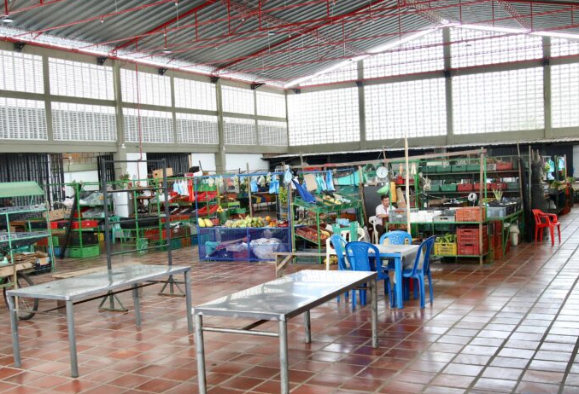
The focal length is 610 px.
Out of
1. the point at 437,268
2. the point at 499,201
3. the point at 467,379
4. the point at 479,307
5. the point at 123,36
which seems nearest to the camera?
the point at 467,379

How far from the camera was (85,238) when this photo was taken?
15.7m

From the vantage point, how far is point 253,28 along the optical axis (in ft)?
66.9

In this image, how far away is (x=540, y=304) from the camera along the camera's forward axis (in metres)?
7.61

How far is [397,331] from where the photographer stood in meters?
6.55

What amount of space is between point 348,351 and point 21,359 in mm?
3358

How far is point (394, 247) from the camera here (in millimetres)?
8153

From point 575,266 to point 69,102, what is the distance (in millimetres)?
14723

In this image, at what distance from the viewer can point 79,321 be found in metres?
7.76

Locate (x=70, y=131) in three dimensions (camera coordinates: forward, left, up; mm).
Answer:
(18476, 6759, 2014)

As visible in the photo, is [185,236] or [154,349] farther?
[185,236]

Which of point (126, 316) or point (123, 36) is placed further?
point (123, 36)

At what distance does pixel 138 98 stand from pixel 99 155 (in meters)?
2.48

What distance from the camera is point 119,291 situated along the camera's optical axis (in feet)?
20.6

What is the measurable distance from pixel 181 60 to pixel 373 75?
9.69m

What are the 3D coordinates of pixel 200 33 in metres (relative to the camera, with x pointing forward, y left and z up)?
(19.82, 2.92, 5.32)

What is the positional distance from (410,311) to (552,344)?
1.89 m

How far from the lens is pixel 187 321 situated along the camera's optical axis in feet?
23.2

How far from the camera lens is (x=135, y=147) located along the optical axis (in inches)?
811

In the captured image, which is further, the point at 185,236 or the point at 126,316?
the point at 185,236

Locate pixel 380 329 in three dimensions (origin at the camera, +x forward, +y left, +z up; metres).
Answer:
(6.63, -0.99, -1.45)

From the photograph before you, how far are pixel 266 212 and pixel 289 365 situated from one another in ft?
55.6

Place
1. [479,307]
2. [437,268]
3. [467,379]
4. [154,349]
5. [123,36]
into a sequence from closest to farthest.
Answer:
[467,379], [154,349], [479,307], [437,268], [123,36]
